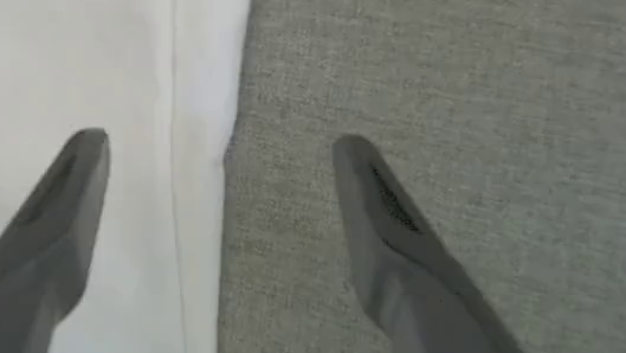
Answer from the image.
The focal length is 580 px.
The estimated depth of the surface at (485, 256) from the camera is 13 cm.
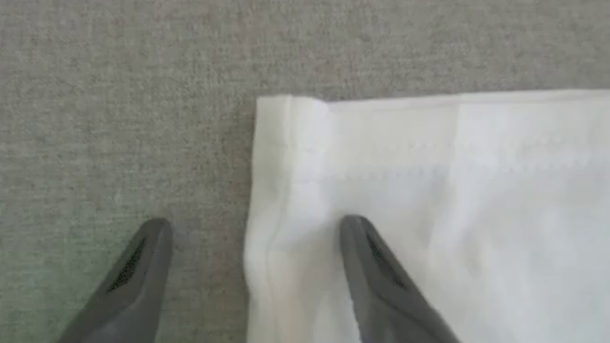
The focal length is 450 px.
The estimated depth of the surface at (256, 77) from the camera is 12 cm.
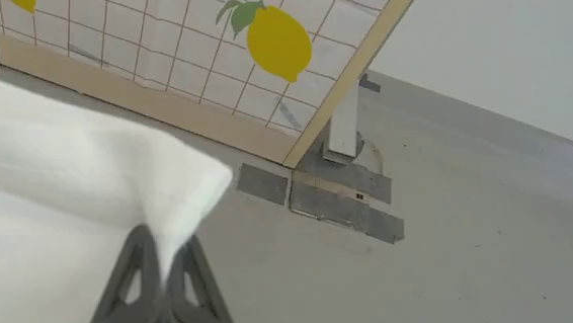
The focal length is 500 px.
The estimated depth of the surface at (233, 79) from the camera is 65 cm.
